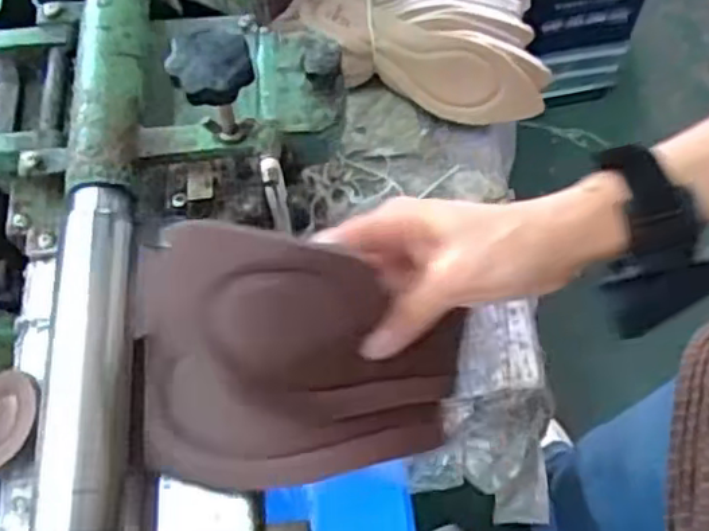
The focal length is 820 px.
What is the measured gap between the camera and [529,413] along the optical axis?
25.39 inches

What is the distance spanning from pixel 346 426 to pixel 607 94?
49.25 inches

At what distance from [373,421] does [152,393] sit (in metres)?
0.103

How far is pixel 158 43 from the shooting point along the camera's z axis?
1.669 feet

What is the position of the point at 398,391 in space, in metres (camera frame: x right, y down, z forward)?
(0.023, 0.062, 0.412)

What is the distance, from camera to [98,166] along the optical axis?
0.415 m

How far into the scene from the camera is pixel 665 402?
70.3cm

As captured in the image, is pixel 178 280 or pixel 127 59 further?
pixel 127 59

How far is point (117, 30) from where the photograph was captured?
0.446m

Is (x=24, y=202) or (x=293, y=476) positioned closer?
(x=293, y=476)

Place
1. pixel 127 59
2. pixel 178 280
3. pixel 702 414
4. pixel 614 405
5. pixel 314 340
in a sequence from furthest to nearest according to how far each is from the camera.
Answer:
pixel 614 405, pixel 702 414, pixel 127 59, pixel 314 340, pixel 178 280

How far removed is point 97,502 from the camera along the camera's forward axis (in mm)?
356

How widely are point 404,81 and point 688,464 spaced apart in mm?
386

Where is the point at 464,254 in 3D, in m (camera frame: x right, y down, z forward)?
(0.051, -0.005, 0.379)

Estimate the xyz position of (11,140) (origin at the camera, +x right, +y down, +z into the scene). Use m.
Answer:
(-0.180, -0.067, 0.445)

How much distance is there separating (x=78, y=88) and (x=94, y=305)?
13.0 centimetres

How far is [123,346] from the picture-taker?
39.8 cm

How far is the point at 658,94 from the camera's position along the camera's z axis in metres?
1.475

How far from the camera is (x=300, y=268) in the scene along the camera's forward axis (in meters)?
0.350

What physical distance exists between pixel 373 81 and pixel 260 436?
1.430ft

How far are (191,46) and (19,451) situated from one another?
20.2 cm

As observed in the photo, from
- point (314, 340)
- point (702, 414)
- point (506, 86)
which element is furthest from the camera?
point (506, 86)

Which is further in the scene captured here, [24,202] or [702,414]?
[702,414]
